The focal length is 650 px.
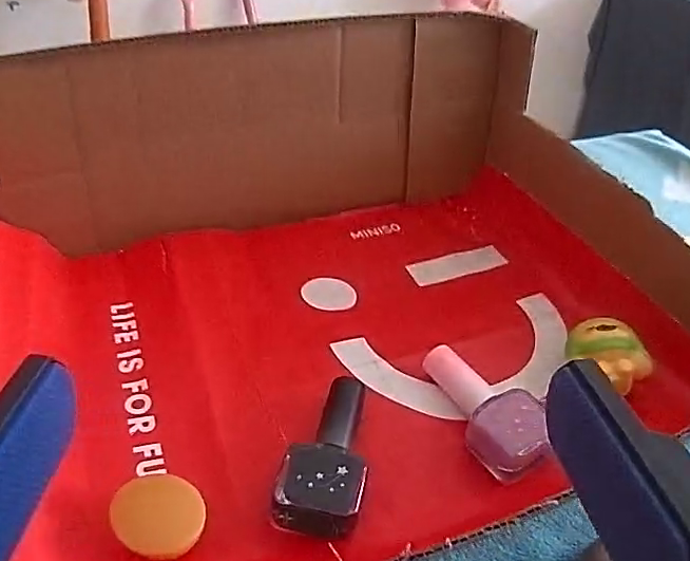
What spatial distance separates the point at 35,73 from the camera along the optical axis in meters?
0.313

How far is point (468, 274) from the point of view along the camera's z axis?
1.314ft

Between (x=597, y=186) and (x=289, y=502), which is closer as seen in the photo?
(x=289, y=502)

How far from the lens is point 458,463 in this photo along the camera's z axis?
0.283 m

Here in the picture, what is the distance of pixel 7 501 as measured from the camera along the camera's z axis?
0.084 meters

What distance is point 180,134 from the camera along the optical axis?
0.368 metres

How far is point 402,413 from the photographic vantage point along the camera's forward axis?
0.305m

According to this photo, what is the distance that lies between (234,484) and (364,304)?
142 mm

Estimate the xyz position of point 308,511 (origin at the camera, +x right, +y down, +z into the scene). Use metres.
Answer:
(-0.013, 0.089, 0.240)

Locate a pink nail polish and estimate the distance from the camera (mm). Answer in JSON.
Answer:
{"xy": [498, 423], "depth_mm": 278}

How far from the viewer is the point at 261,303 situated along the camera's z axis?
0.362 m

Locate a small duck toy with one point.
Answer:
(609, 349)

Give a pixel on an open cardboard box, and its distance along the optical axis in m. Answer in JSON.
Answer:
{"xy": [208, 127], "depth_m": 0.373}

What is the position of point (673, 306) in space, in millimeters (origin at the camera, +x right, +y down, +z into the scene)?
(177, 19, 321)

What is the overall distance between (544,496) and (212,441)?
0.149 metres

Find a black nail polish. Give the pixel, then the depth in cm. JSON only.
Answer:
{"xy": [324, 475], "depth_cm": 25.1}

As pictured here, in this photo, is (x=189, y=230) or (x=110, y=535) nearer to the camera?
(x=110, y=535)

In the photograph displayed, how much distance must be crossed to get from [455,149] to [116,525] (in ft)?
1.087

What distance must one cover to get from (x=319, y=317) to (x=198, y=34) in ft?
0.558

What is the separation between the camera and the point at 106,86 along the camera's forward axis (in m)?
0.334

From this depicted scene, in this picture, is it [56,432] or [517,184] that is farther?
[517,184]

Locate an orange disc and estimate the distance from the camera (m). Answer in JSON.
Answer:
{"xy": [157, 515], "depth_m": 0.233}
